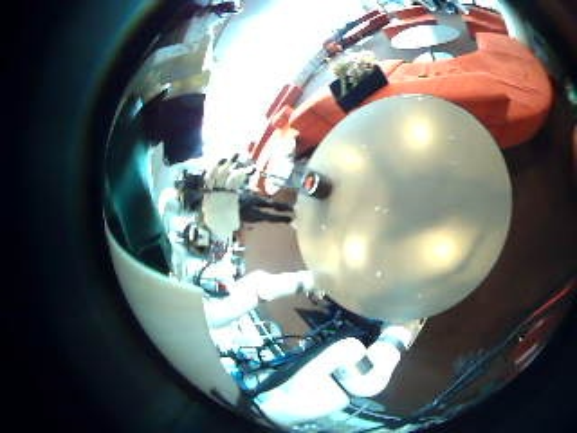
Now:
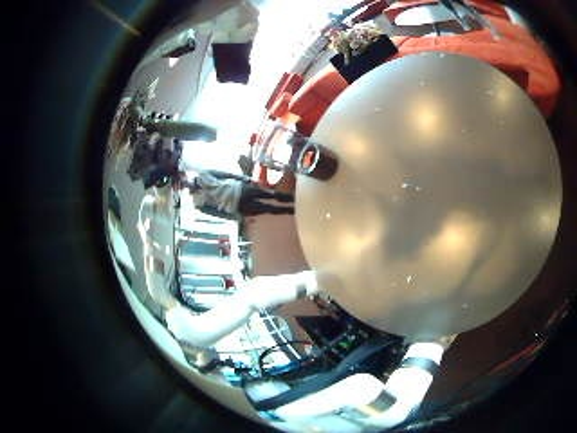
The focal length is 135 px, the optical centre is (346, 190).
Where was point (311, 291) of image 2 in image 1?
[307, 288]
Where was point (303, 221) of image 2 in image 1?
[303, 232]
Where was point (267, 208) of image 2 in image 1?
[265, 216]
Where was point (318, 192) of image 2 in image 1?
[315, 208]
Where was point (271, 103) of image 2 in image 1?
[271, 113]
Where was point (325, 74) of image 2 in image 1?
[324, 97]
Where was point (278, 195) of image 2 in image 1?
[275, 204]
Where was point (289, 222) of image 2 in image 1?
[285, 230]
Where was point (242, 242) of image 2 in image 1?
[239, 248]
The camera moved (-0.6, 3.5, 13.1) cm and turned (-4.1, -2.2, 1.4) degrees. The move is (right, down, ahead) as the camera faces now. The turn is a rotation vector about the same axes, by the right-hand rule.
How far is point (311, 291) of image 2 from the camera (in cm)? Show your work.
Match in image 1: (307, 288)
Lens distortion: too large to triangulate
Depth by eye ≈ 40.9 cm
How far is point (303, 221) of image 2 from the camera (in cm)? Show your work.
Match in image 1: (303, 232)
Lens distortion: small
Without the rotation = (303, 232) rotated by (4.1, 2.2, -1.4) degrees = (310, 222)
Parallax in x = 310 - 303 = 7 px, too small to triangulate
Depth by eye ≈ 53.6 cm
